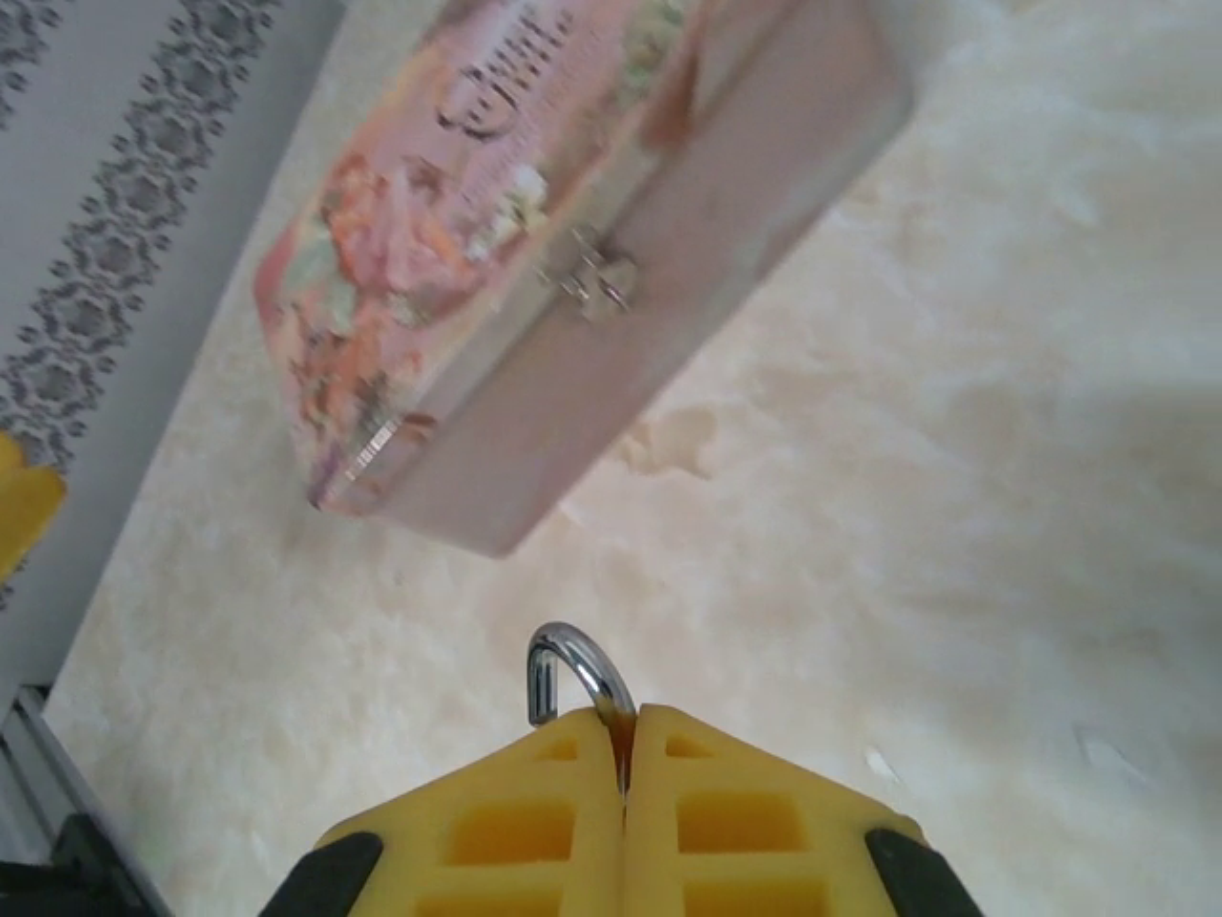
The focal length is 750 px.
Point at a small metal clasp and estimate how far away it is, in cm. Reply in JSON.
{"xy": [596, 277], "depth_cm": 23.6}
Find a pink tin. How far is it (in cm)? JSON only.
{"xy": [579, 176], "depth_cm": 22.3}
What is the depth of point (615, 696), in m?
0.093
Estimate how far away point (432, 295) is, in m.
0.254
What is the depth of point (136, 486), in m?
0.667
